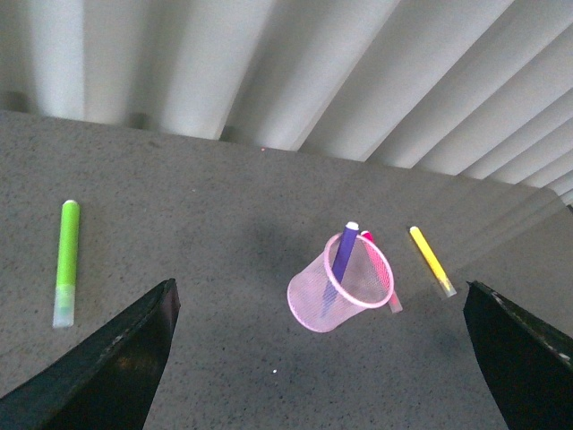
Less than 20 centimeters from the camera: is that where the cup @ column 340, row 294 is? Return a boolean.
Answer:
False
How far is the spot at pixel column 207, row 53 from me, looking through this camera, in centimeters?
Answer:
The camera is separated from the spot at pixel column 207, row 53 by 41.9 centimeters.
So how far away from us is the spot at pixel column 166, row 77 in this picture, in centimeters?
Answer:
Seen from the camera, the spot at pixel column 166, row 77 lies at a depth of 45.0 centimeters.
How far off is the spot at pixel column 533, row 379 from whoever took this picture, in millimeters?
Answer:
The distance between the lens and the spot at pixel column 533, row 379 is 77 millimeters.
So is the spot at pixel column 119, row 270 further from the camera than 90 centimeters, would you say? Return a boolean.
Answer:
False
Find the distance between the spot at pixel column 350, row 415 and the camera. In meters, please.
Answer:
The distance between the lens and the spot at pixel column 350, row 415 is 0.385 meters.
